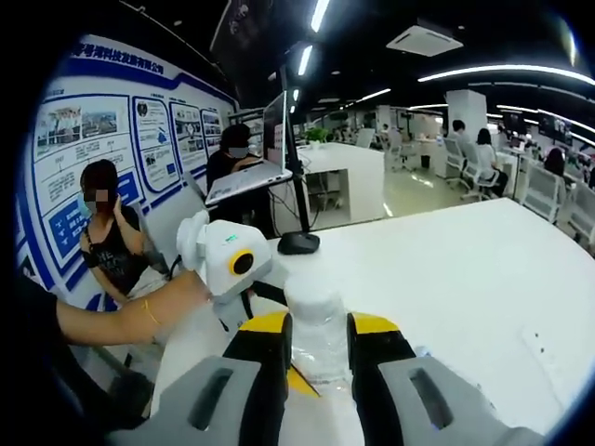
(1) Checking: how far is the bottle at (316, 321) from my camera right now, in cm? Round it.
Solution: Looks like 11 cm.
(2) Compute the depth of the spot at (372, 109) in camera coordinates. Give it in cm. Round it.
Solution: It's 463 cm away.
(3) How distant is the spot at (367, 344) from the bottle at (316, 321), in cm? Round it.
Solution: Approximately 5 cm.
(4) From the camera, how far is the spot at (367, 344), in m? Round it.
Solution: About 0.07 m.
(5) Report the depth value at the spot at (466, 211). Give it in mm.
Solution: 521 mm, roughly.
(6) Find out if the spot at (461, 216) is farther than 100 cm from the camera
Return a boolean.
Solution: false
